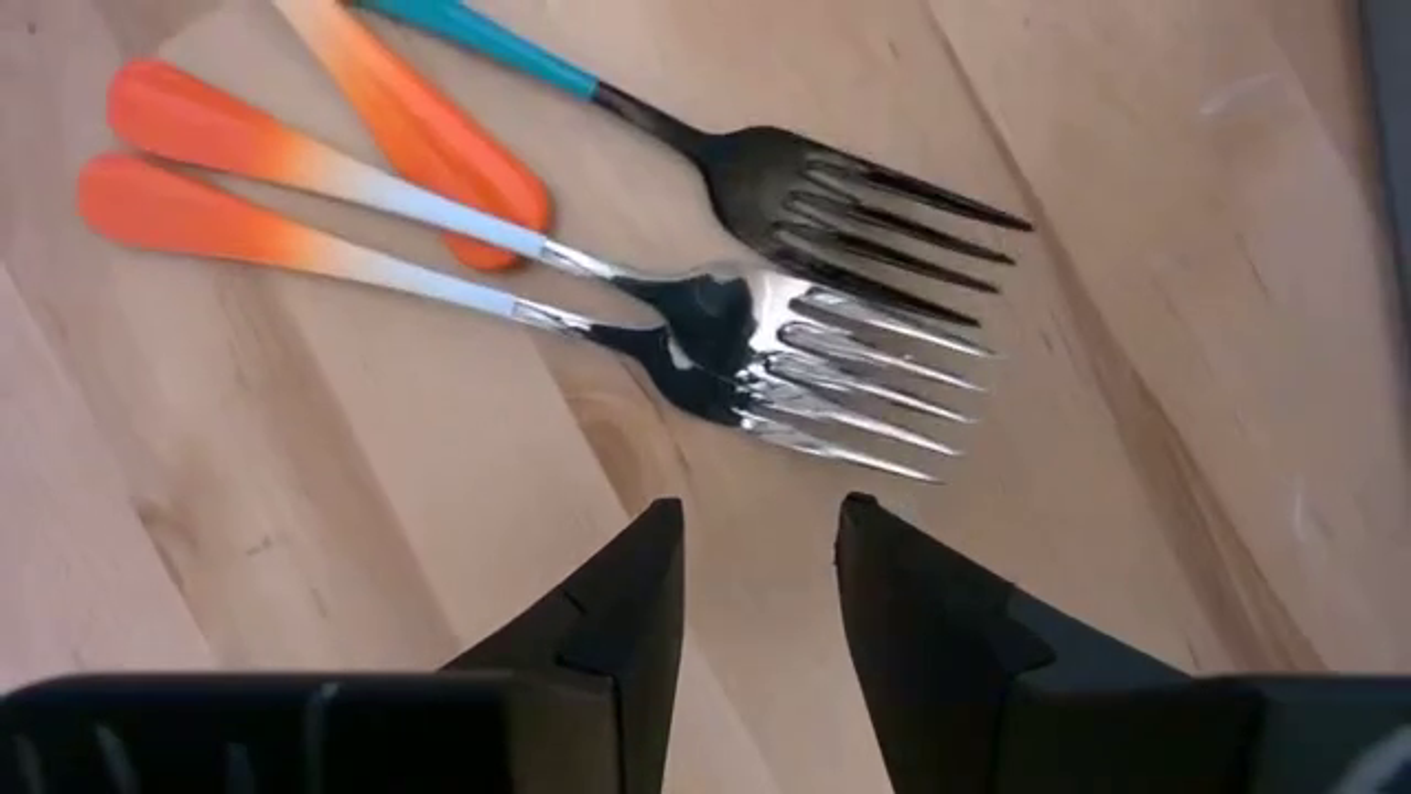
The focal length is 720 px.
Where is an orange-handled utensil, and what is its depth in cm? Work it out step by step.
Pixel: (437, 146)
Endpoints: (380, 149), (433, 87)
Apparent size = √((433 − 380)² + (149 − 87)²) = 82 px
True size ≈ 1.6 cm
Distance = focal length × true size ÷ apparent size = 720 × 1.6 ÷ 82 = 14.0 cm
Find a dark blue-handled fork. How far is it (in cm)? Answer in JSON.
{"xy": [796, 210], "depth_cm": 12.7}
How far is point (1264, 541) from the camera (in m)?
0.122
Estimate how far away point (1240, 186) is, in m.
0.120
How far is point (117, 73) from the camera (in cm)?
14.2
